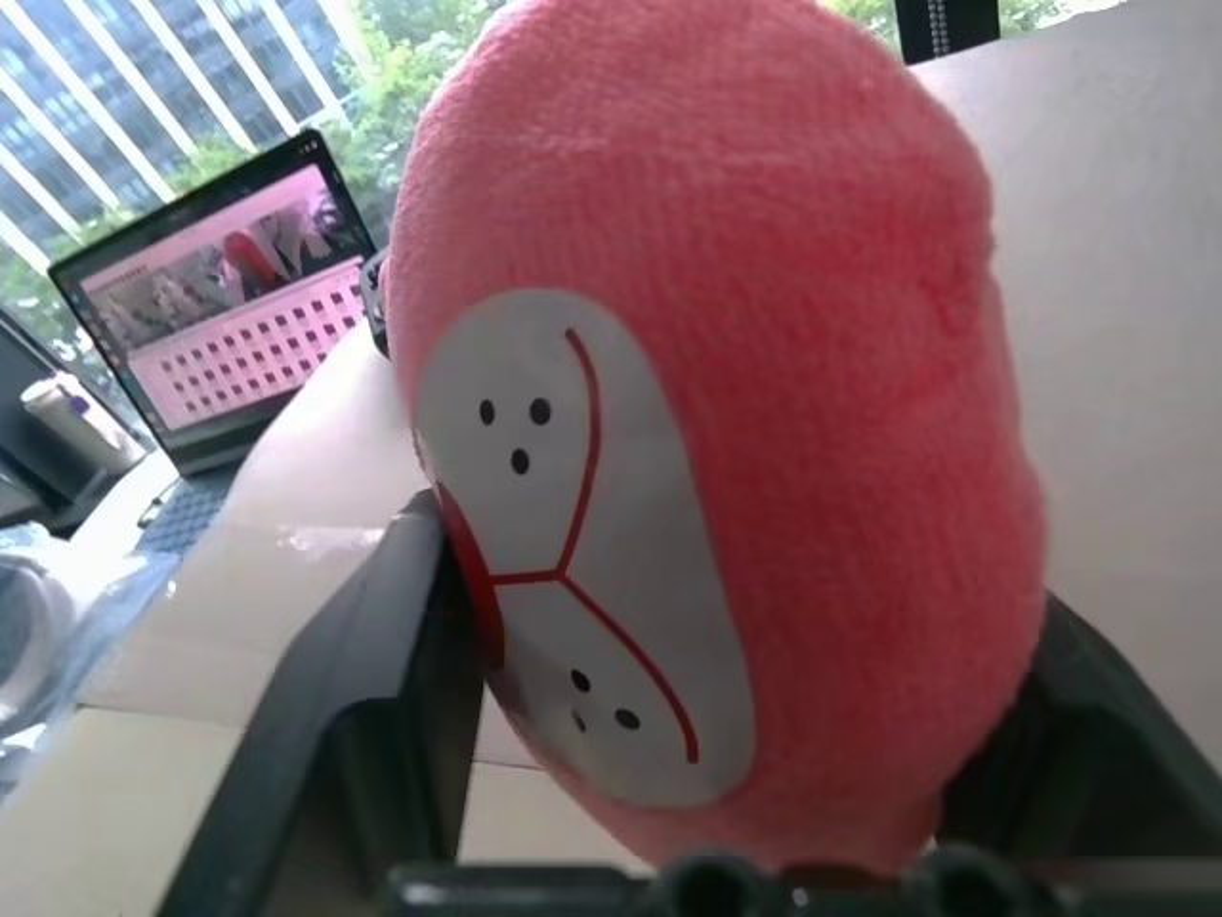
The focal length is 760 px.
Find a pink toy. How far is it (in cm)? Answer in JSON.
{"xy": [726, 423], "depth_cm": 5.6}
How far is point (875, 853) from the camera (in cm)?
6.9
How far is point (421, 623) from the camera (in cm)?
6.9
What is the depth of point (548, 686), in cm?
7.5
